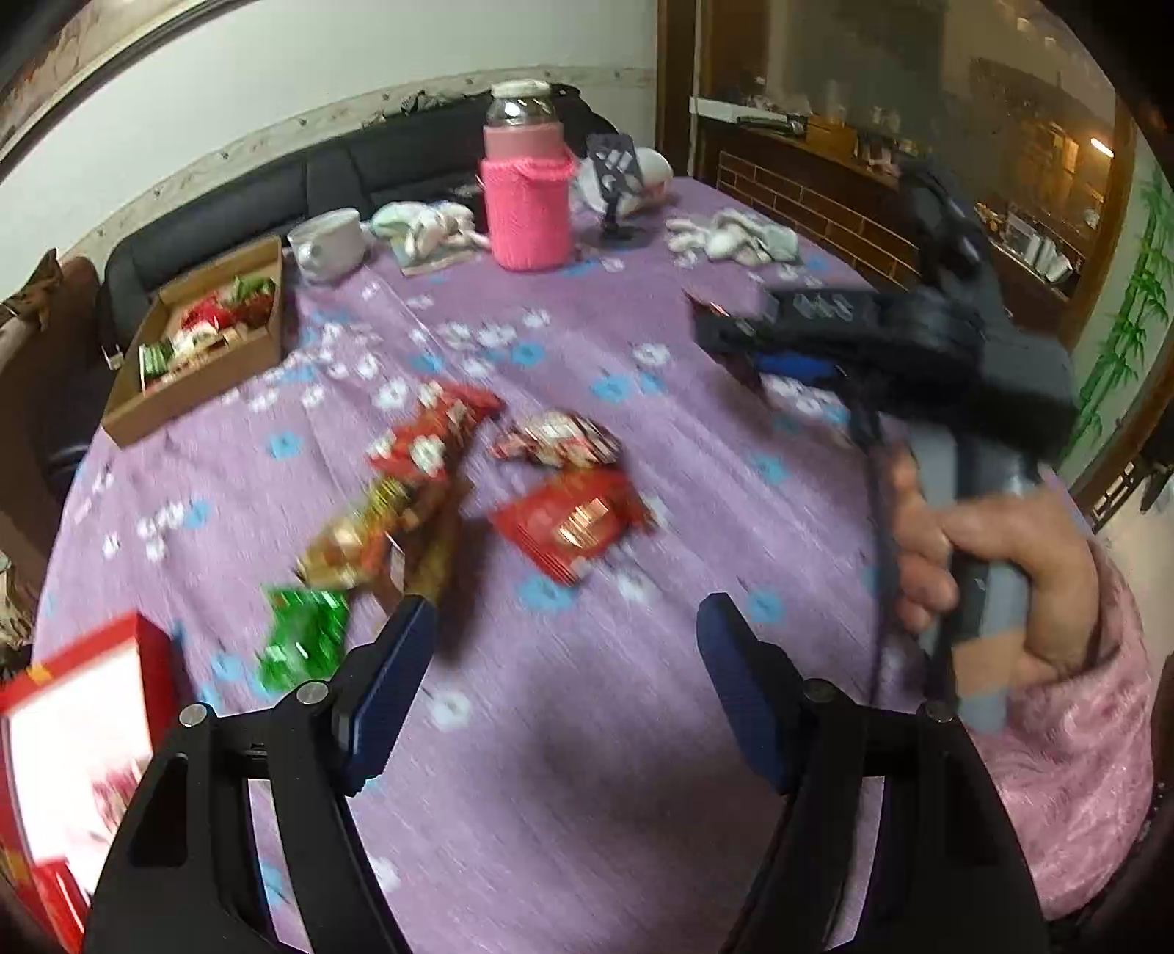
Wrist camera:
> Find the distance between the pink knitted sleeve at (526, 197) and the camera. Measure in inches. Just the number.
13.4
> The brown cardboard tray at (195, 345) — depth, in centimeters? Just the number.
34.1
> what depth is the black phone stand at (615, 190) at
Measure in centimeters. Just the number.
41.7
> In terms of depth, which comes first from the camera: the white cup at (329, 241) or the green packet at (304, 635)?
green packet
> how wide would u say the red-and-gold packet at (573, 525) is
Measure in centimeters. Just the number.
6.5
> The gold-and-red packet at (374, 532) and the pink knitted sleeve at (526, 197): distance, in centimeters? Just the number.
31.7
